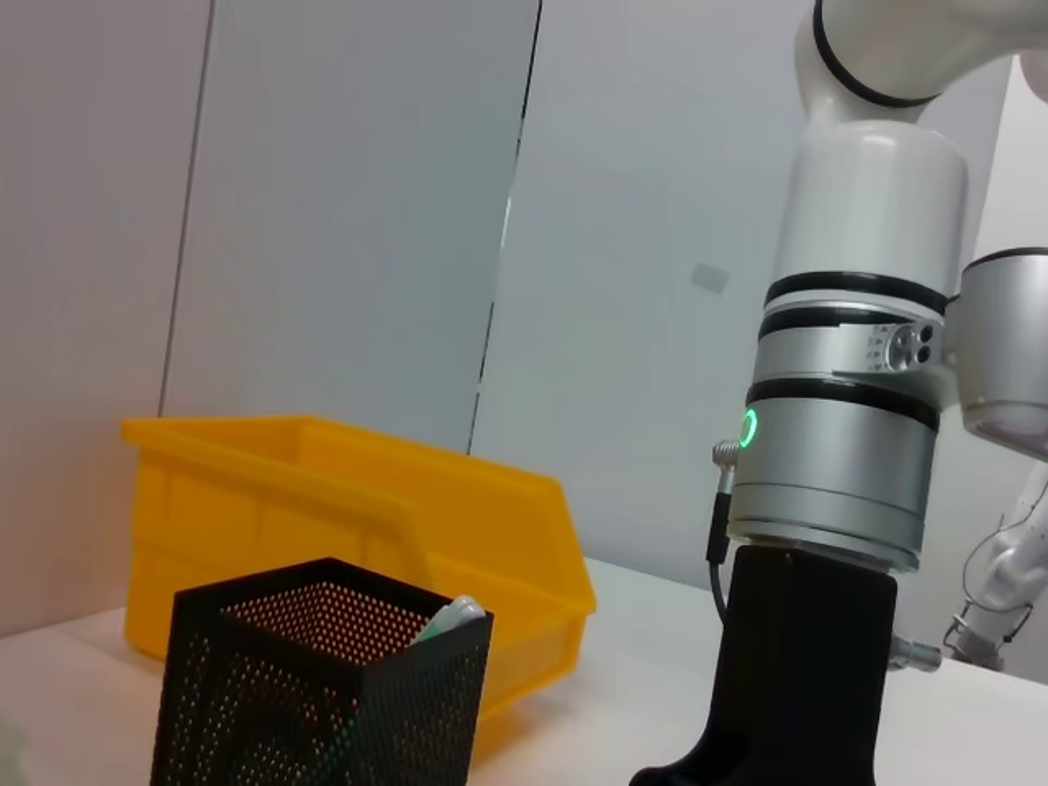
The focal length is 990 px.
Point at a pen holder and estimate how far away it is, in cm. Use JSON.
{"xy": [320, 688], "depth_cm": 27.5}
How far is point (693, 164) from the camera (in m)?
0.879
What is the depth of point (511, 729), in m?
0.510
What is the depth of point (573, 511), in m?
0.926
